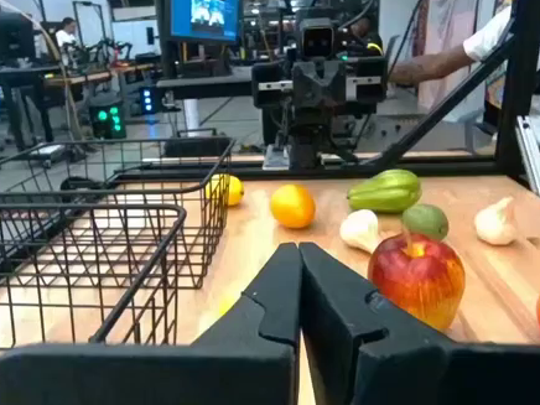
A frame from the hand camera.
camera to pixel (61, 370) distance pls
I need it in millimeters.
Answer:
~35 millimetres.
Work out whether pixel (139, 17) or pixel (362, 328) is the more distant one.
Answer:
Pixel (139, 17).
how far pixel (462, 243) from pixel (362, 328)
I need it in millimeters.
Answer:
~492 millimetres.
Tell me how far into the scene pixel (292, 82) sits, measured from the camera. I need it in millimeters.
Answer:
~548 millimetres.
Estimate the real-world distance between pixel (292, 82) and pixel (247, 181). I need it in millimeters.
Answer:
~269 millimetres.
